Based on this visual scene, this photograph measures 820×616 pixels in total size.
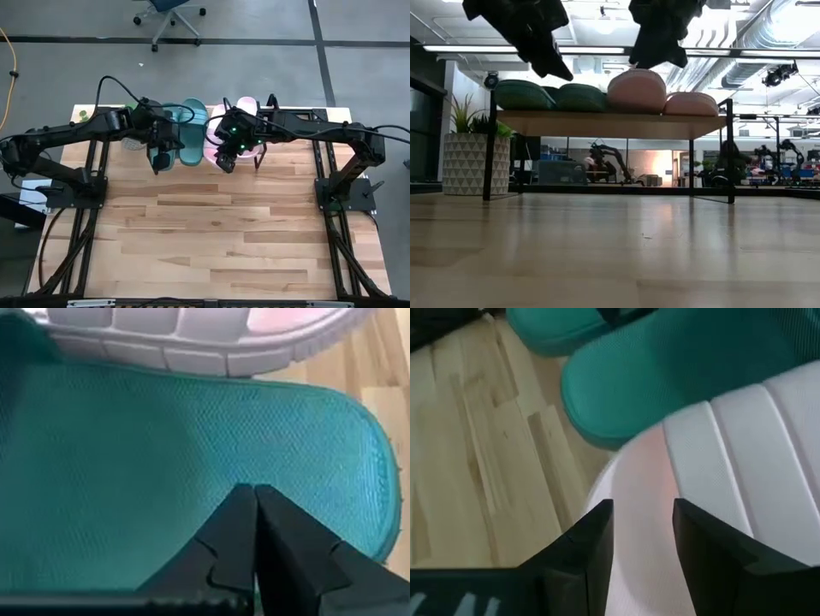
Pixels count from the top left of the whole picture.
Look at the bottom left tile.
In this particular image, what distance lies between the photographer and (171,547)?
0.139 metres

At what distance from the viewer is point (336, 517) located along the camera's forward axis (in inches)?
5.15

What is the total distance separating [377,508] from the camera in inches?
5.05

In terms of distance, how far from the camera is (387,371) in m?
0.357

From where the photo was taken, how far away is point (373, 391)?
35.0cm

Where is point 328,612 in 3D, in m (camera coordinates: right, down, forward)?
(0.016, 0.020, 0.058)

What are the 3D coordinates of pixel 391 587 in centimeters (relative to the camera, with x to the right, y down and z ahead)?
(2.6, 1.7, 6.0)

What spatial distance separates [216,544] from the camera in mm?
72

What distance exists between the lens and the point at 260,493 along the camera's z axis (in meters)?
0.099

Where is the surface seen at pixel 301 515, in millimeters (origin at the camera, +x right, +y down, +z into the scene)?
(19, 10, 86)

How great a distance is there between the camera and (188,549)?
7.0 centimetres

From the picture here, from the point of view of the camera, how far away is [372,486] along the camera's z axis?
131mm
